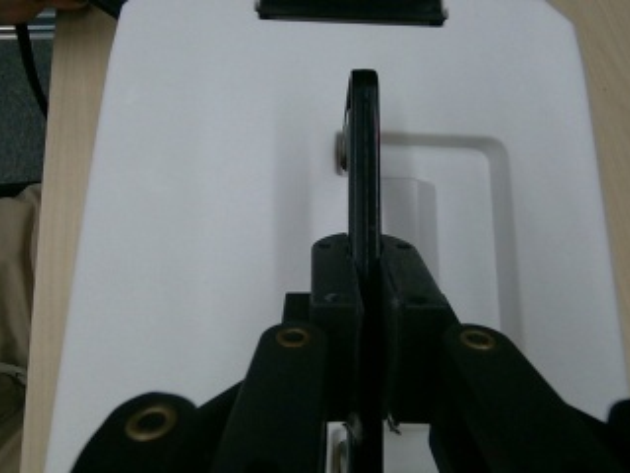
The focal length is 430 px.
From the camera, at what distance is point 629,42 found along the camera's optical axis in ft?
1.285

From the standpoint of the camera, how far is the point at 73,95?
1.152 ft

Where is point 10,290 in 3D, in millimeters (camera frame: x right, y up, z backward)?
(-270, -48, -378)

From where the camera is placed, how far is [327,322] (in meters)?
0.075

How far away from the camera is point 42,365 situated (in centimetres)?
28.9

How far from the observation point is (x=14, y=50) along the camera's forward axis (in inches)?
44.47

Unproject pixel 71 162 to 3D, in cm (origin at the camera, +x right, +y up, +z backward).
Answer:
(-19.0, 5.8, -33.4)

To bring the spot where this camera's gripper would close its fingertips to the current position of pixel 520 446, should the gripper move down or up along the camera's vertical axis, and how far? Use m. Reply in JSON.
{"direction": "down", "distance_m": 0.017}

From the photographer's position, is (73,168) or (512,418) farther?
(73,168)

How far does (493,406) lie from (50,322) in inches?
12.69

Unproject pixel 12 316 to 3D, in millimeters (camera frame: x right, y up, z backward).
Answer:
(-273, -72, -384)

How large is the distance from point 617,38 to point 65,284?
51.5 centimetres

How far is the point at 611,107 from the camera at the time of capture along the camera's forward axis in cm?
37.1

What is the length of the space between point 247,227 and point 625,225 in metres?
0.334

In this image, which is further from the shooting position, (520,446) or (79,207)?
(79,207)

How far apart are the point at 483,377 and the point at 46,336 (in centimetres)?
31.8

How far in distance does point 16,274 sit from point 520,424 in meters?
0.436

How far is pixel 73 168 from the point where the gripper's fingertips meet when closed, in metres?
0.301

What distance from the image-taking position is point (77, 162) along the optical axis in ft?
1.095

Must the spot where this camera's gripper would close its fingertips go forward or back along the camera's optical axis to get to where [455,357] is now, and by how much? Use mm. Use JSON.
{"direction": "back", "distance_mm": 48}

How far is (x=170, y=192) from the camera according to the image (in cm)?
15.0

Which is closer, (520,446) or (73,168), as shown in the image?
(520,446)

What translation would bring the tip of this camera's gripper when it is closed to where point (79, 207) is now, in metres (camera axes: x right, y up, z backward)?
(-0.187, 0.028, -0.211)

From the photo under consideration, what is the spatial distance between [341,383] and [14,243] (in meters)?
0.411

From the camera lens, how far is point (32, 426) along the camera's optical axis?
277mm
